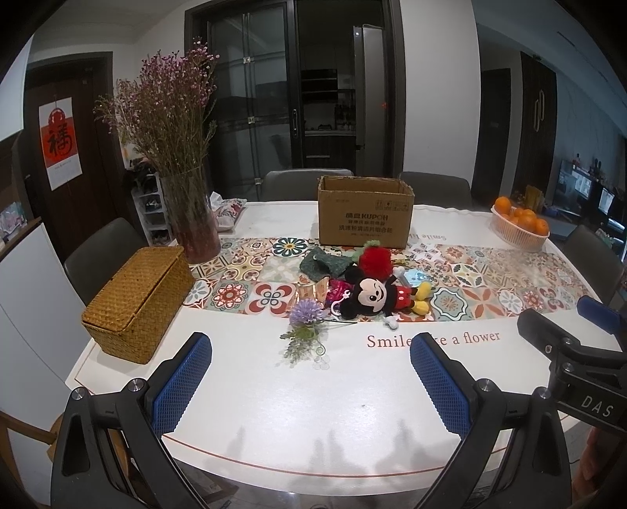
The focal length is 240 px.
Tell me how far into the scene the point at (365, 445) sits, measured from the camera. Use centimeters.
24 centimeters
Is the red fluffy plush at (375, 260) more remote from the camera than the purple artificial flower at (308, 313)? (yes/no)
yes
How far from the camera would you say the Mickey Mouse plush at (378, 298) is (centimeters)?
41 centimeters
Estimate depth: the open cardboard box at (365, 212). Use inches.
22 inches
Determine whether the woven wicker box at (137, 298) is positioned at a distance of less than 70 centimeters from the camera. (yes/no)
yes
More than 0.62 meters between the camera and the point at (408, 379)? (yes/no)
no
